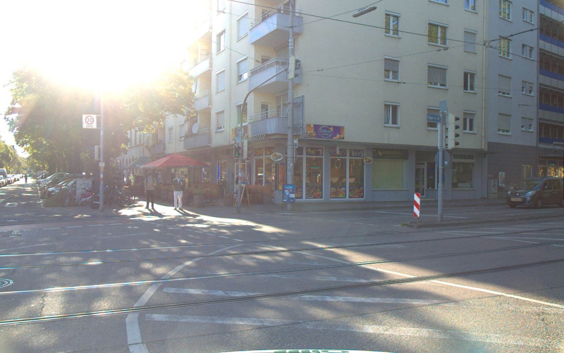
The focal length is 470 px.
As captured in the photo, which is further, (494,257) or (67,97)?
(67,97)

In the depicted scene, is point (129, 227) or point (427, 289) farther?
point (129, 227)

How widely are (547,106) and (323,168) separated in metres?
24.3

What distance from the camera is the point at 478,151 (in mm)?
31822

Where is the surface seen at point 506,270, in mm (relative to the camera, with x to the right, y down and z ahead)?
(3846, 1617, 8308)

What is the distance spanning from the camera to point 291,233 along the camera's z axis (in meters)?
13.6

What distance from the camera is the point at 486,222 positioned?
16.6 meters

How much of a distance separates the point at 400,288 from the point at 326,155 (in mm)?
20829

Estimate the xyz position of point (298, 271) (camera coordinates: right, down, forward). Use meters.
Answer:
(0.19, 1.60, 8.09)

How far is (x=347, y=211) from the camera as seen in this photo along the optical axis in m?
23.8

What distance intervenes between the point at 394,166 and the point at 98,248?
23414 millimetres

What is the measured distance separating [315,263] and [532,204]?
2243cm

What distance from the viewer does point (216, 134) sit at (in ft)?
114

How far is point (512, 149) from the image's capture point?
3653 cm

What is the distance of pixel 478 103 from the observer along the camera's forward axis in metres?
33.9

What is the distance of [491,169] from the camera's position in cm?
3471

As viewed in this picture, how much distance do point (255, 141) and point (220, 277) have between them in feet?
58.2

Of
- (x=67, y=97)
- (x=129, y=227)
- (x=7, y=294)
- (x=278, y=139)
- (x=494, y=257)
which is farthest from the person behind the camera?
(x=278, y=139)

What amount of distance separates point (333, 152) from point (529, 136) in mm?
20288

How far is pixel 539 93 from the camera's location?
43.1 metres

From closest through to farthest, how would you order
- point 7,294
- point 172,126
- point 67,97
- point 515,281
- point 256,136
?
point 7,294 < point 515,281 < point 67,97 < point 256,136 < point 172,126

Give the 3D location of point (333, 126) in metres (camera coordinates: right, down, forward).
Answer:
(2.60, -2.45, 26.15)

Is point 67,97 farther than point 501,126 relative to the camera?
No
